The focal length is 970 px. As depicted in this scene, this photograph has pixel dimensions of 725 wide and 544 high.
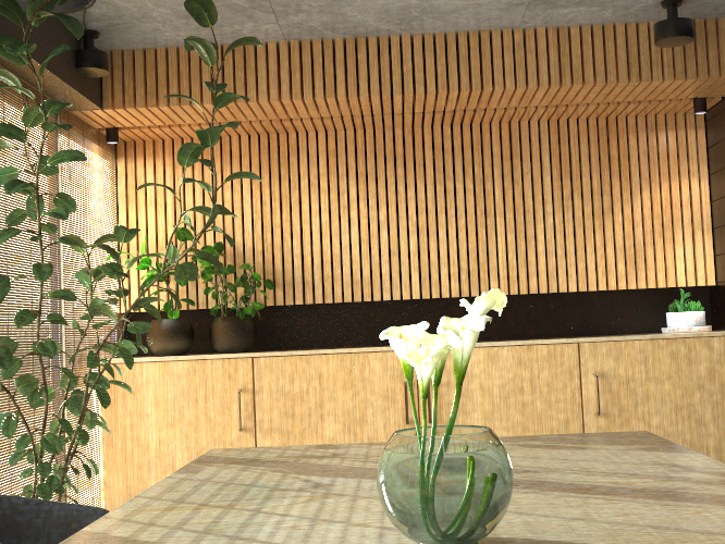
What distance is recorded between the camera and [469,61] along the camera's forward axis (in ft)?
22.8

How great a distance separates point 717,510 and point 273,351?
524 cm

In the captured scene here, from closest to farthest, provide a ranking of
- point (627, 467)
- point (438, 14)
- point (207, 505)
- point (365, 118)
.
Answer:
1. point (207, 505)
2. point (627, 467)
3. point (438, 14)
4. point (365, 118)

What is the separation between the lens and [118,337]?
7.91 meters

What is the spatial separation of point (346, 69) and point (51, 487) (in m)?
3.67

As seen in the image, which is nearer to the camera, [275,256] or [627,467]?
[627,467]

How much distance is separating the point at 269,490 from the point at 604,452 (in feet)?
4.05

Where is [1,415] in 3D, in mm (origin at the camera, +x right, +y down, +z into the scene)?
(-1963, 779, 5285)

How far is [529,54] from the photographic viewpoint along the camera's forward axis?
269 inches

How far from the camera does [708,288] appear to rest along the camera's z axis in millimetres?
7997

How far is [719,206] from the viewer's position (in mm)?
7652

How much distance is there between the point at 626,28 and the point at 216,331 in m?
3.78

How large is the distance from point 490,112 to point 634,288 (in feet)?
6.10

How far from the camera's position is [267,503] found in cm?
268

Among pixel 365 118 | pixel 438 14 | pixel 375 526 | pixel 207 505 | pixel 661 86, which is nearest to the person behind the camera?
pixel 375 526

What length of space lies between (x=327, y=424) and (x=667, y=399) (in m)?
2.55

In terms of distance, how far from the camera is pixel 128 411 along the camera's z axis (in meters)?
7.33

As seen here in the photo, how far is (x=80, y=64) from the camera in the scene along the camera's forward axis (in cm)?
641

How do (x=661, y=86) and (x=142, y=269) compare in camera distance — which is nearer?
(x=661, y=86)

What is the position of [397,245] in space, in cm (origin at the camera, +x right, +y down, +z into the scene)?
(30, -22, 813)

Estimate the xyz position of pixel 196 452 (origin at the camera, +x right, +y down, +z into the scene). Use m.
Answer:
(-1.25, 1.36, 7.29)

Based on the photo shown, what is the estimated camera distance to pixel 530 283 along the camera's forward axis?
786 cm

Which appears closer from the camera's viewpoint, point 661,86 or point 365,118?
point 661,86
